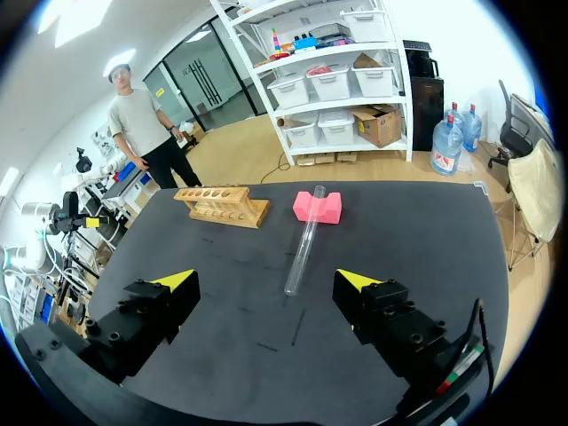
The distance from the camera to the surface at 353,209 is 32.9 centimetres.
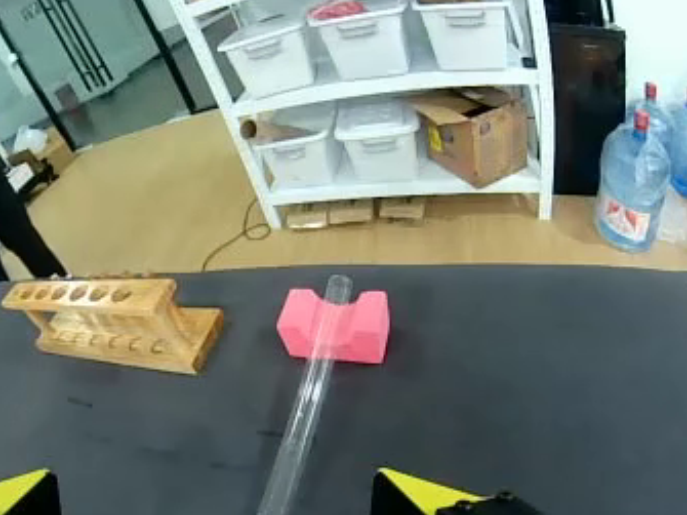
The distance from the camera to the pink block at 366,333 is 31.4 centimetres.
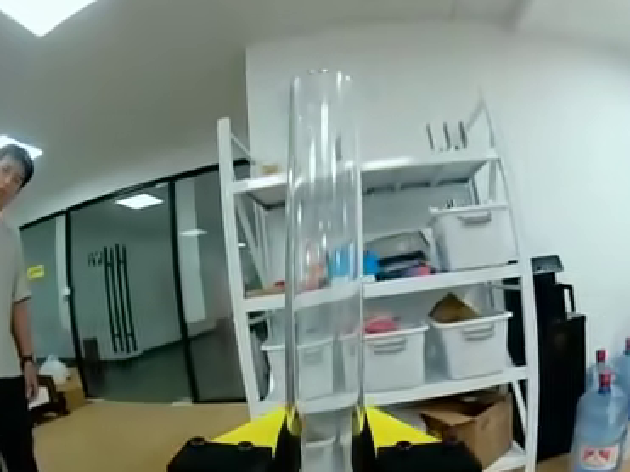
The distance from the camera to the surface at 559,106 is 169.9 centimetres.
